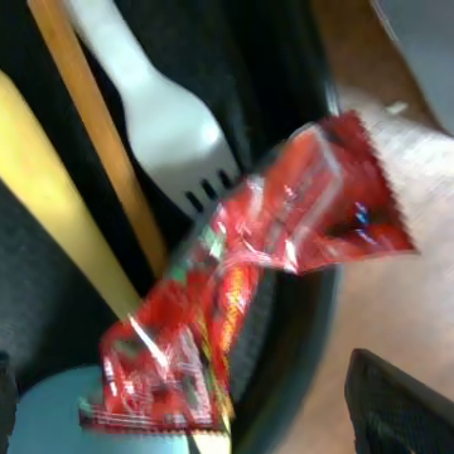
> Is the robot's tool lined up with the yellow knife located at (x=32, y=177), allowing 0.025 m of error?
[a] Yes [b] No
[b] No
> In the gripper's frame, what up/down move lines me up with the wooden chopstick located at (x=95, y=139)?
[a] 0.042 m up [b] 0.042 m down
[a] 0.042 m up
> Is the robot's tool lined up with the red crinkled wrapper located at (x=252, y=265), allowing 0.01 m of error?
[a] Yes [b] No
[b] No
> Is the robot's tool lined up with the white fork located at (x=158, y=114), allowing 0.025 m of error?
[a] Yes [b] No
[b] No
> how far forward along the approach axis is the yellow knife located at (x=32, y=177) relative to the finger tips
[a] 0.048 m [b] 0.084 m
[a] 0.048 m
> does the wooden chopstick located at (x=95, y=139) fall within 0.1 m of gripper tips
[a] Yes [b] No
[a] Yes
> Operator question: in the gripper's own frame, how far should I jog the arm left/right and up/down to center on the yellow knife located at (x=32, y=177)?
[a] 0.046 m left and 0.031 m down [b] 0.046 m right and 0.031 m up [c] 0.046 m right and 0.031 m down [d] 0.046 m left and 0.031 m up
[d] 0.046 m left and 0.031 m up
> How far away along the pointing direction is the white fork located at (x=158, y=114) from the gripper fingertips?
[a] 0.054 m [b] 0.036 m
[a] 0.054 m
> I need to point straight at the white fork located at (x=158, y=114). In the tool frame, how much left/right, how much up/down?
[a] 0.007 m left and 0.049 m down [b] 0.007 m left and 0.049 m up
[b] 0.007 m left and 0.049 m up
